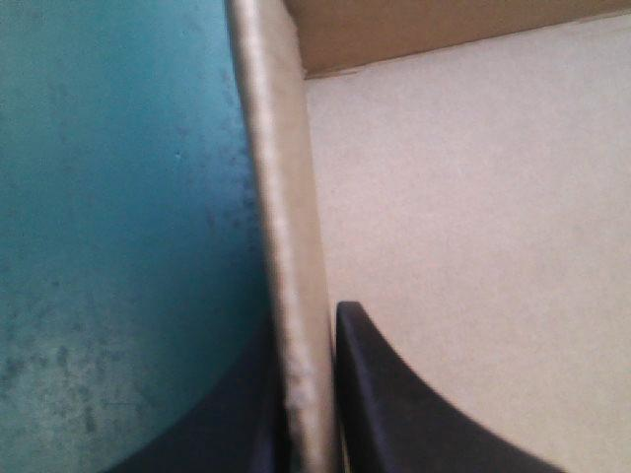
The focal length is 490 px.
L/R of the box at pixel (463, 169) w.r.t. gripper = right
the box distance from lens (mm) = 180
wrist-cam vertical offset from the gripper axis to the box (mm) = up: 23
